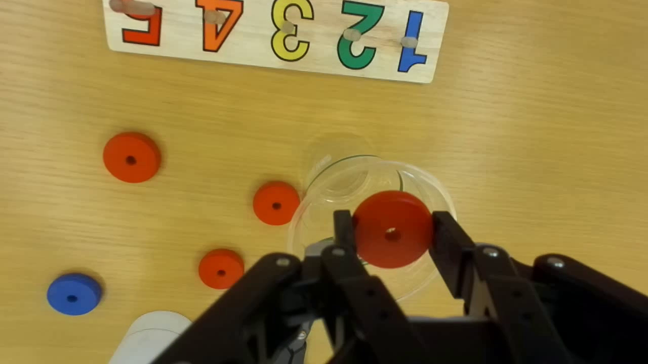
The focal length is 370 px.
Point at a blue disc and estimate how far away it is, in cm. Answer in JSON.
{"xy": [75, 289], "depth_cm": 30.1}
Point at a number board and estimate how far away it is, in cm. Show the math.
Pixel: (250, 41)
Edges: (108, 41), (441, 41)
Size in pixels = 441 - 108 = 333 px
Actual size ~ 21.7 cm
Distance from the camera = focal length * actual size / size in pixels = 370 * 21.7 / 333 = 24.1 cm
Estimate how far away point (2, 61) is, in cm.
23.4
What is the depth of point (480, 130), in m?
0.304
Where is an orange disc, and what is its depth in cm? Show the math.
Pixel: (131, 152)
Edges: (132, 132), (132, 182)
Size in pixels = 182 - 132 = 50 px
Actual size ~ 3.6 cm
Distance from the camera = focal length * actual size / size in pixels = 370 * 3.6 / 50 = 26.6 cm
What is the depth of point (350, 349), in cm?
8.7
